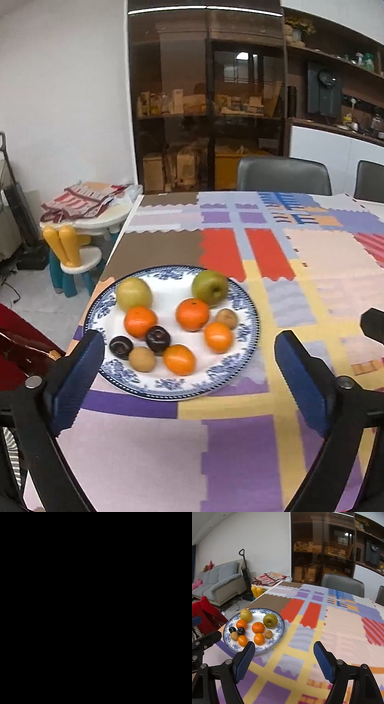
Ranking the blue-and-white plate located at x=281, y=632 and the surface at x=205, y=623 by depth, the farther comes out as the surface at x=205, y=623.
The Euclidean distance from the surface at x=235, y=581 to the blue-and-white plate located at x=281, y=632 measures one thousand eight hundred eighty-four millimetres.
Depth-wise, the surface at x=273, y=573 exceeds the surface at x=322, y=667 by one thousand five hundred forty-eight millimetres.
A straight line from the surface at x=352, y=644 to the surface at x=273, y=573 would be one thousand six hundred twenty-four millimetres long.
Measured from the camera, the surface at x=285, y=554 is one thousand four hundred seventy-five millimetres away.
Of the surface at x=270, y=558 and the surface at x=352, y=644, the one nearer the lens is the surface at x=352, y=644.
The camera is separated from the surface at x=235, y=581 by one thousand seven hundred nineteen millimetres.
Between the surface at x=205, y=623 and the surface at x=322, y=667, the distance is five hundred seventy-five millimetres.
